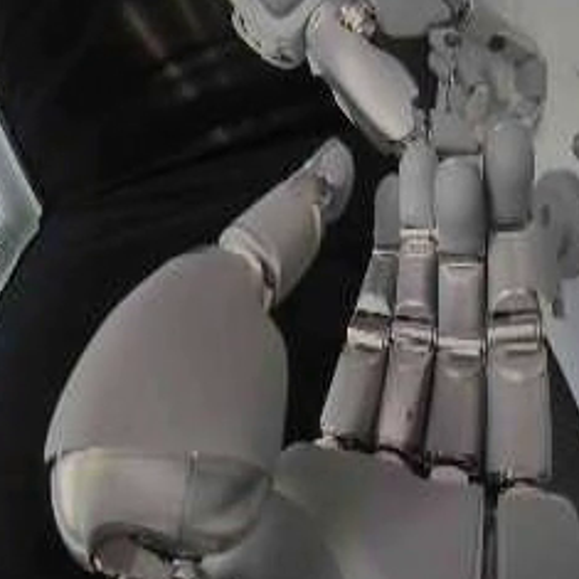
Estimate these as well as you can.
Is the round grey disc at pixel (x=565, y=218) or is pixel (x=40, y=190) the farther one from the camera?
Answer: pixel (x=40, y=190)
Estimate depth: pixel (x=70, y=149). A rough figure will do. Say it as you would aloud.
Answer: one thousand one hundred forty-eight millimetres
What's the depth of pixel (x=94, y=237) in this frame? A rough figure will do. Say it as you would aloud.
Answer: one thousand two hundred forty millimetres
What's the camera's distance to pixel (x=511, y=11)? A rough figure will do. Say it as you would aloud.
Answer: one hundred seventy-one millimetres
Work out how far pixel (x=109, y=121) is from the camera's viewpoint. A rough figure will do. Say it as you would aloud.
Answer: one thousand one hundred one millimetres
